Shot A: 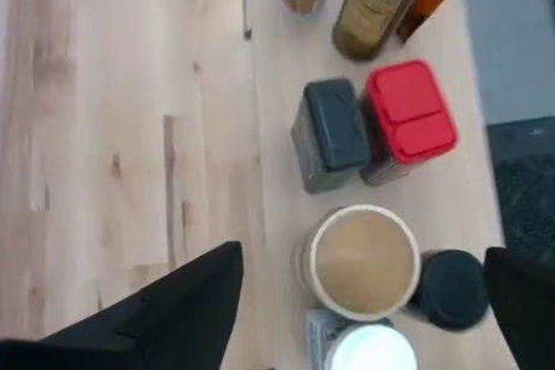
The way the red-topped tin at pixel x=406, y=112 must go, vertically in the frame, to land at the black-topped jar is down.
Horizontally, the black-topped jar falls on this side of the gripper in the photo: right
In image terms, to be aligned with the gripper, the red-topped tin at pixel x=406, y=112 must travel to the left.
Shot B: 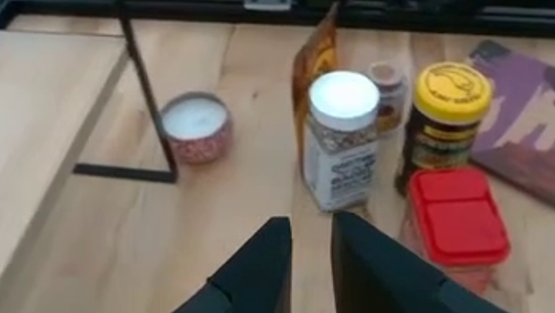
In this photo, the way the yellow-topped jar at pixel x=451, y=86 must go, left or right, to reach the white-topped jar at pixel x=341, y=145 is left.
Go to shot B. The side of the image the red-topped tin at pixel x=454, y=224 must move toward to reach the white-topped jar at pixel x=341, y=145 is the left.
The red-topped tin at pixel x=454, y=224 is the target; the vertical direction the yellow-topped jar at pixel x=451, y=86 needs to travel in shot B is down.
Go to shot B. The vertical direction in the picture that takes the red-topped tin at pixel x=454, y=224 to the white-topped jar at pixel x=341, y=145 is up.
